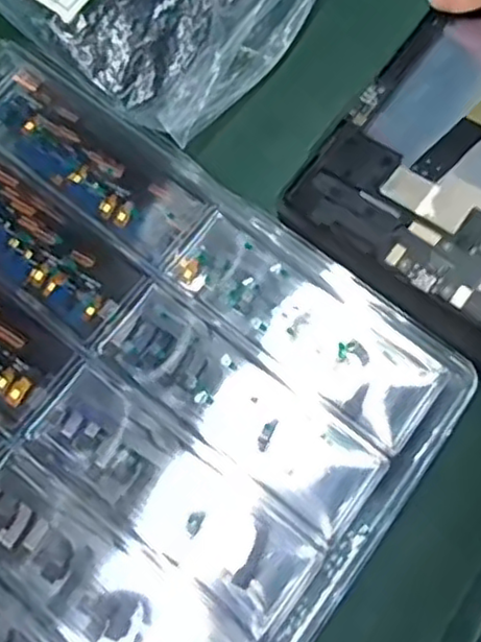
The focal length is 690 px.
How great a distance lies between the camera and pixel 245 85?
32.6 centimetres

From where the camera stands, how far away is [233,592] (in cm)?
28.4

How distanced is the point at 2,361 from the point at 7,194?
7.6 centimetres

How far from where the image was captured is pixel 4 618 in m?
0.289

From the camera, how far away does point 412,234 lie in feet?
0.868

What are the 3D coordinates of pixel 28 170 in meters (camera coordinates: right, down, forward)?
(-0.097, -0.071, 0.329)

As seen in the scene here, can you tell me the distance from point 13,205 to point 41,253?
2.8cm

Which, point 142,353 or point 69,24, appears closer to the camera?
point 142,353

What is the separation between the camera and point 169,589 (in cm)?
29.0

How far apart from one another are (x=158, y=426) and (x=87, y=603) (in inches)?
2.68

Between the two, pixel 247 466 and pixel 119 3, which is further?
pixel 119 3

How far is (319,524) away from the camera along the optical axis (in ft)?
0.938

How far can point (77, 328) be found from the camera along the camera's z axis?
308mm

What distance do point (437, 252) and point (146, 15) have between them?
192 mm

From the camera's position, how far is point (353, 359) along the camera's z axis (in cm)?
28.9

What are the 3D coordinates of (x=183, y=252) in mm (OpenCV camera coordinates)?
(-25, -32, 313)

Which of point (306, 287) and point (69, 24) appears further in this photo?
point (69, 24)

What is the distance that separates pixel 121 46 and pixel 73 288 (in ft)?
0.402

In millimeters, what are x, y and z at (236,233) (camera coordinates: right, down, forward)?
(-1, -40, 306)

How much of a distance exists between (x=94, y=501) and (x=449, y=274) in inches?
6.52

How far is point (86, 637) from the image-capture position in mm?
288
